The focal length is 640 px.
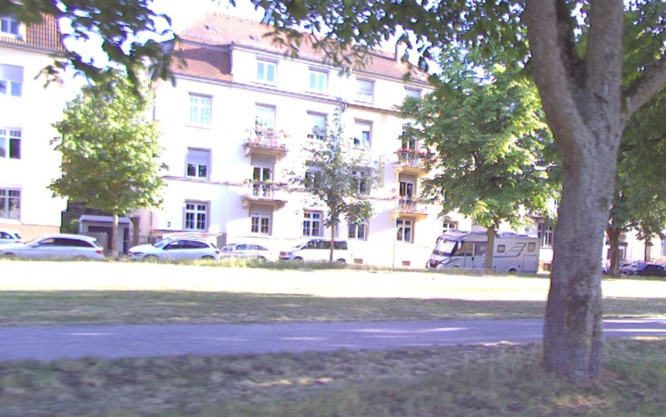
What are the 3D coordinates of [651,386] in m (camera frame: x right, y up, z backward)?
(3.10, -1.65, -5.90)

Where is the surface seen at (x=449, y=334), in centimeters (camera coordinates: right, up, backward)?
(164, -169, -878)

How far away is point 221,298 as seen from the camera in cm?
1334

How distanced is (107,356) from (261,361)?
1462mm

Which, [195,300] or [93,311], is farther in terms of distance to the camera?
[195,300]

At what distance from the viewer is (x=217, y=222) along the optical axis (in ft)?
142

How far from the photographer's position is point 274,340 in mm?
7692

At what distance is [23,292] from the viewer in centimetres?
1273

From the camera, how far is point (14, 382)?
5.28m

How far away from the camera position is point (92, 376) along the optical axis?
220 inches

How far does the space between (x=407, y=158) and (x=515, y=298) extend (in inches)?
1241

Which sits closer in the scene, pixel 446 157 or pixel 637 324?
pixel 637 324

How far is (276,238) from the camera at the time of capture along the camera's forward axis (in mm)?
44948

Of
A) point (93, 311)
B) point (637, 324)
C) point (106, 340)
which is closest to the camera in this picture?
point (106, 340)

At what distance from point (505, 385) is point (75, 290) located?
10.7m

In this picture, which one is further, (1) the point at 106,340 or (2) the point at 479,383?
(1) the point at 106,340

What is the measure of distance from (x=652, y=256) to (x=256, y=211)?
41.1 meters

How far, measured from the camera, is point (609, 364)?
6.69 meters

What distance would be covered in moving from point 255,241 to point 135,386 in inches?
1539

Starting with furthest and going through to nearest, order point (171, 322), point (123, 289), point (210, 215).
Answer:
point (210, 215)
point (123, 289)
point (171, 322)

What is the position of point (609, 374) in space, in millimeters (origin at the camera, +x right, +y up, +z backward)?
(2779, -1584, -6140)

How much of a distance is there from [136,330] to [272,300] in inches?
235

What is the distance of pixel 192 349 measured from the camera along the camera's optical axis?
22.0 ft
